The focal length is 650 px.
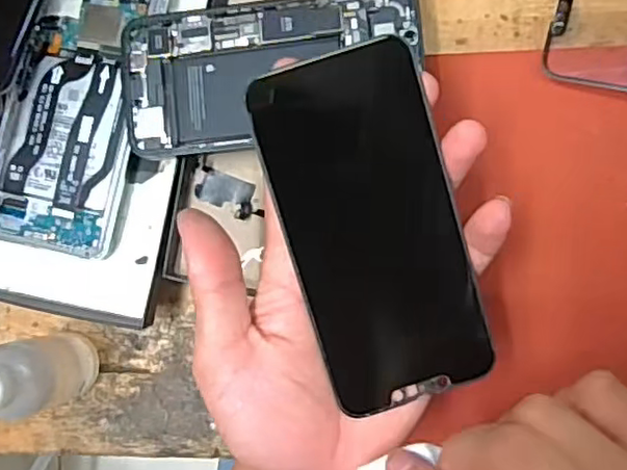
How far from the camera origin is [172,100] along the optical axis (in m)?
0.319

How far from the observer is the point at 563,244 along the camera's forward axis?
33.3 centimetres

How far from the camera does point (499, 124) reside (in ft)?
1.096

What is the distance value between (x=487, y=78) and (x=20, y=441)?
1.054 ft

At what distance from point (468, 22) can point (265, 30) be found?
0.363 feet

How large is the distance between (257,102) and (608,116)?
190 millimetres

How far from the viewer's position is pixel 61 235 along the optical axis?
0.329 meters

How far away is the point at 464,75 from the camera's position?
0.341 m

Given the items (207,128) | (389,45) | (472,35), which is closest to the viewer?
(389,45)

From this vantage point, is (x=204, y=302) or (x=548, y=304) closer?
(x=204, y=302)

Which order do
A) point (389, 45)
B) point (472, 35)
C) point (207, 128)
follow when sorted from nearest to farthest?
point (389, 45)
point (207, 128)
point (472, 35)

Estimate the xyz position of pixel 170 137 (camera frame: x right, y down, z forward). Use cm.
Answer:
(-7.1, -4.8, 32.0)

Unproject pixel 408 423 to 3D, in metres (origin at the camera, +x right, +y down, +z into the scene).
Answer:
(0.040, 0.080, 0.277)

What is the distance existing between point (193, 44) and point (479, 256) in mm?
172

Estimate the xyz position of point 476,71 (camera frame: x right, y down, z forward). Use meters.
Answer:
(0.084, -0.085, 0.340)

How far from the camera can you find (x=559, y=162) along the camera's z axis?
0.333m

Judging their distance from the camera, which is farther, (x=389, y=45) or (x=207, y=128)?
(x=207, y=128)

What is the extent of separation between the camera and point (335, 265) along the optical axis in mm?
260

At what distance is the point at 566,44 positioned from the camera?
1.120ft

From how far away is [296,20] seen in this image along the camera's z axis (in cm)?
31.5

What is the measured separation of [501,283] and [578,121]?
9.0 cm

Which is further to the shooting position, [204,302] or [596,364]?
[596,364]

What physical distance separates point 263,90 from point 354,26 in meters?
0.089
